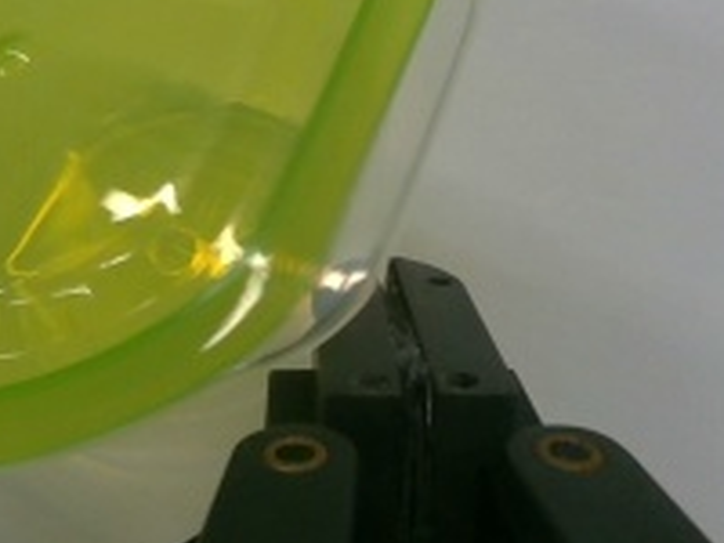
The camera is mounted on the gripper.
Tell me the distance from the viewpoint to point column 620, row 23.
16.2 centimeters
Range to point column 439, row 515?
7.9 centimeters
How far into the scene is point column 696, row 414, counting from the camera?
13.9 centimeters
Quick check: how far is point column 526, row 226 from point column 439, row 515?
8.3 centimeters
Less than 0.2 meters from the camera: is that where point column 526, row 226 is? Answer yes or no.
yes
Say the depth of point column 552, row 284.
14.8 centimeters
